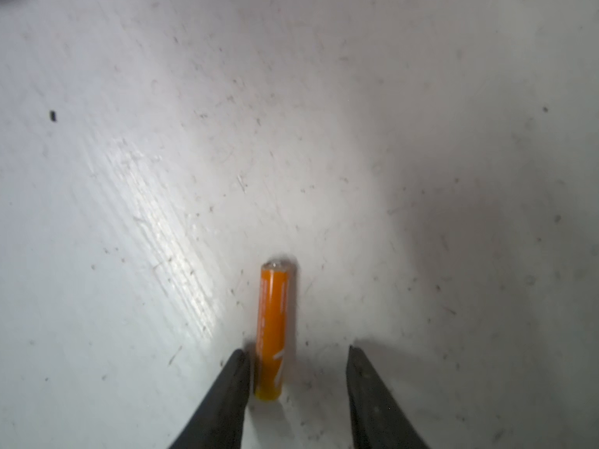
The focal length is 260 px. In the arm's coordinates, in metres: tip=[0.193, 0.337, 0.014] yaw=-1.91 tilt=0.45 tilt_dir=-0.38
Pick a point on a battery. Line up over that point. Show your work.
Battery: pixel (277, 268)
Spot straight below the gripper: (295, 355)
Offset right in the picture ~ -0.006 m
Offset up in the picture ~ 0.032 m
Picture right, in the arm's axes = (cos(yaw), sin(yaw)) = (cos(-1.91), sin(-1.91)) = (-0.333, -0.943)
Picture up, in the arm's axes = (-sin(yaw), cos(yaw)) = (0.943, -0.333)
Move = offset right * picture right + offset up * picture up = -0.006 * (-0.333, -0.943) + 0.032 * (0.943, -0.333) = (0.032, -0.005) m
Target = tip + move = (0.193, 0.337) + (0.032, -0.005) = (0.225, 0.332) m
Distance to move = sqrt(0.032**2 + (-0.005)**2) = 0.032 m
Lined up to begin with (within 0.02 m)? 0.032 >= 0.02, so no
